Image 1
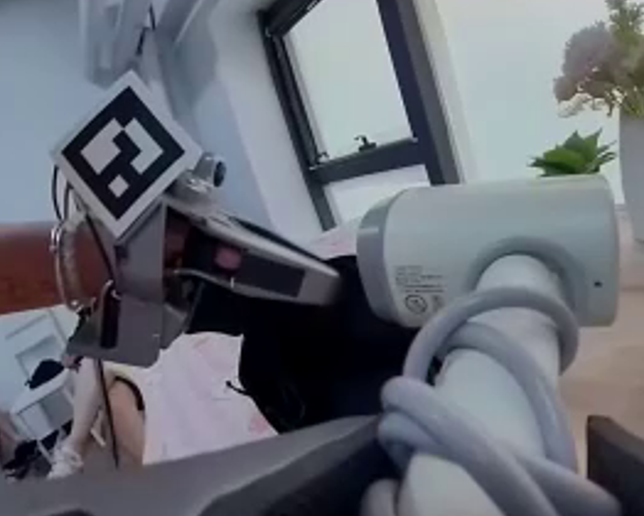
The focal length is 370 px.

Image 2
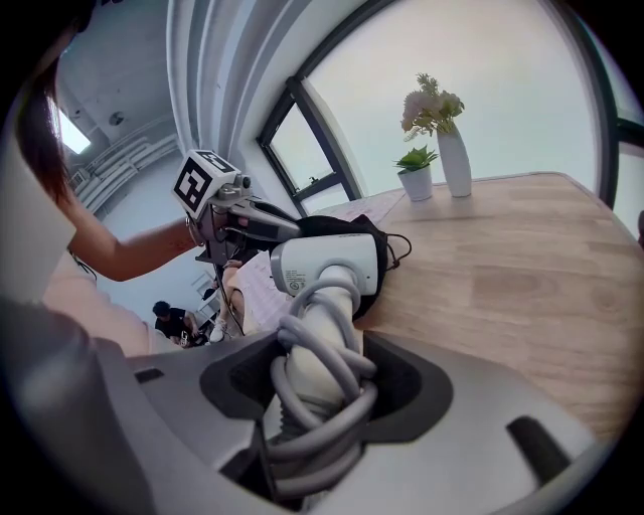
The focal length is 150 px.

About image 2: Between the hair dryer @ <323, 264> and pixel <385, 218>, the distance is 15.2 in.
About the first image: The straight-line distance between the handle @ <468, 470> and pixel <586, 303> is 3.0 in.
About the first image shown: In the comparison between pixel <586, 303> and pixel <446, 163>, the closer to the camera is pixel <586, 303>.
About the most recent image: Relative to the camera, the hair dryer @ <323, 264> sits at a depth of 5.1 in.
